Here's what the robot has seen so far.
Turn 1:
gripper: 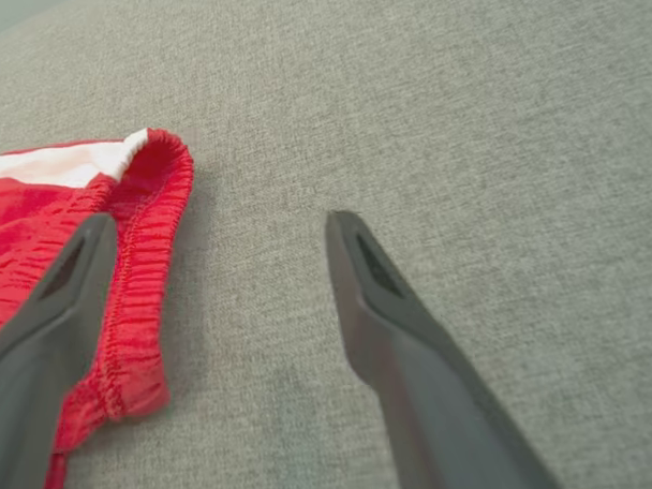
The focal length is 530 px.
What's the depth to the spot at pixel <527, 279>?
approx. 14.7 cm

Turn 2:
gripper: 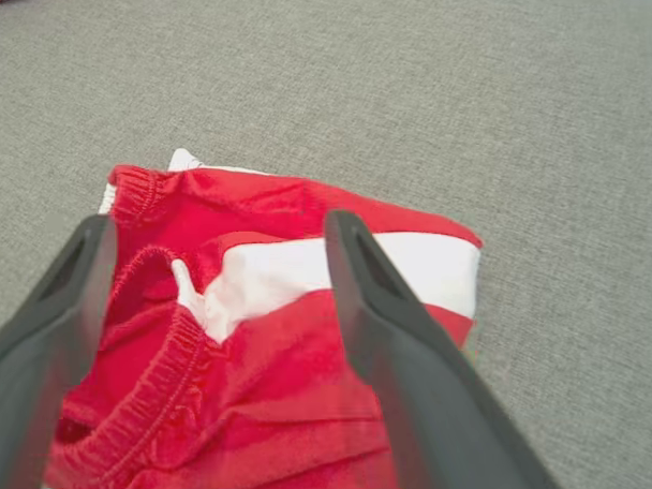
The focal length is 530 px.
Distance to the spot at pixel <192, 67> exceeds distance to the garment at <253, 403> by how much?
approx. 12.4 cm

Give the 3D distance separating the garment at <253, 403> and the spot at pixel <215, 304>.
approx. 3.9 cm

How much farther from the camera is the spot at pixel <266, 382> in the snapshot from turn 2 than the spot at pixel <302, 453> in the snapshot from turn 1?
3.8 cm

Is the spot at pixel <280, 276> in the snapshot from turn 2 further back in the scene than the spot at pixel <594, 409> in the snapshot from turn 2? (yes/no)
no

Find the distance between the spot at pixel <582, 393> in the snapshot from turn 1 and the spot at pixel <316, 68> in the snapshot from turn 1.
approx. 13.3 cm

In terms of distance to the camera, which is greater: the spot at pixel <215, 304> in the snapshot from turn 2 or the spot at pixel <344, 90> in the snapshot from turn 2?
the spot at pixel <344, 90> in the snapshot from turn 2

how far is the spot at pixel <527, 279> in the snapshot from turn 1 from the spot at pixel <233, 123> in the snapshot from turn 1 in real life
approx. 11.2 cm

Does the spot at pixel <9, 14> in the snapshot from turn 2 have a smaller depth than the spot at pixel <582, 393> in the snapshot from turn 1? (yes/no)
no

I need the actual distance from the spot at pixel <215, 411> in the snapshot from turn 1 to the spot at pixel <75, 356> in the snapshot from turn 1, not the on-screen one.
approx. 7.7 cm

